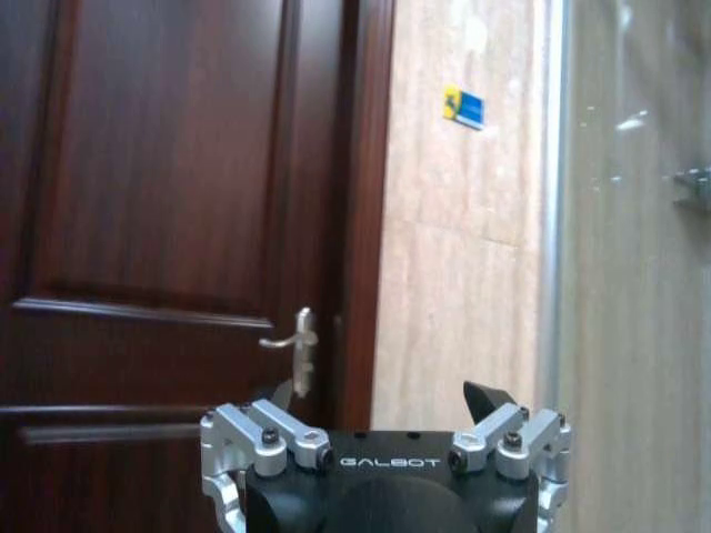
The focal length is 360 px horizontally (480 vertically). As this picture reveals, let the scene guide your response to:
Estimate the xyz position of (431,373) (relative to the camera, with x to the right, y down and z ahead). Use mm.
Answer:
(155, 175, 815)

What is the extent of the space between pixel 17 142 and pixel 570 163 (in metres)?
1.233

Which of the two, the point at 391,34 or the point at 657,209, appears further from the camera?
the point at 657,209

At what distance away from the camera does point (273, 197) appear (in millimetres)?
787

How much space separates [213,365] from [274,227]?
247mm

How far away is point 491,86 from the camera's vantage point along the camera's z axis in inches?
36.50

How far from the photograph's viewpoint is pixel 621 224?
110.2cm

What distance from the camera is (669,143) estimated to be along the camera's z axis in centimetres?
123.9

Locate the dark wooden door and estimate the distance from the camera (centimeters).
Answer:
(168,223), 70.3 centimeters

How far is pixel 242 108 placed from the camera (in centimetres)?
77.0

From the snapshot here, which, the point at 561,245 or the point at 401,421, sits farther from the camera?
the point at 561,245

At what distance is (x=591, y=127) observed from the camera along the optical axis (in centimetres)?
105.4

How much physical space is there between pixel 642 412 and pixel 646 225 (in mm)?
441

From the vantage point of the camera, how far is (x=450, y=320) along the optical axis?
84.2 centimetres

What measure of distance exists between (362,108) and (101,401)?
2.134ft

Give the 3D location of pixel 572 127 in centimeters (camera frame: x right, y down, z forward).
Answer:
(59.1, -30.1, 101.9)

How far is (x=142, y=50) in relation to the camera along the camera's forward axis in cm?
69.8

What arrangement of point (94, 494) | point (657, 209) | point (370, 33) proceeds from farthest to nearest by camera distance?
point (657, 209), point (370, 33), point (94, 494)
